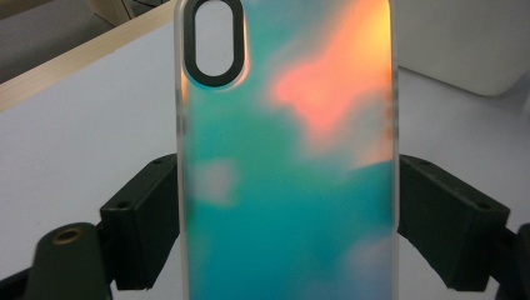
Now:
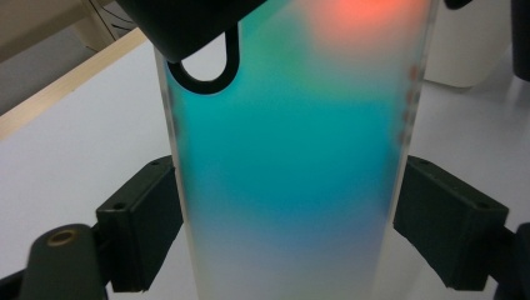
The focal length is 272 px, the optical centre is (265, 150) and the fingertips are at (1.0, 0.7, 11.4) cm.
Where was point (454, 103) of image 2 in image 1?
[474, 110]
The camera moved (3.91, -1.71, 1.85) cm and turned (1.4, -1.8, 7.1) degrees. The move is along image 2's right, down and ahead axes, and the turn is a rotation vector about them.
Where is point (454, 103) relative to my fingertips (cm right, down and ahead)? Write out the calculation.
Match in image 1: (474, 110)
Lens distortion: small
Corrected for the turn = (474, 110) rotated by (-1.4, 1.8, -7.1) degrees = (481, 89)
Disparity in x = 481 - 454 = 27 px
Pixels from centre = 481 - 265 = 216 px
Depth = (focal length · move right - pixels from centre · move ahead) / disparity = (272 · 3.91 - 216 · 1.85) / 27 = (1063.52 - 399.6) / 27 = 663.92 / 27 = 24.6 cm
Right of the camera ≈ 17.2 cm
Down from the camera ≈ -4.3 cm
From the fingertips = (right, down, depth) - fingertips = (17.2, -4.3, 24.6) - (1.0, 0.7, 11.4) = (16.2, -5.0, 13.2) cm
Between the fingers? no
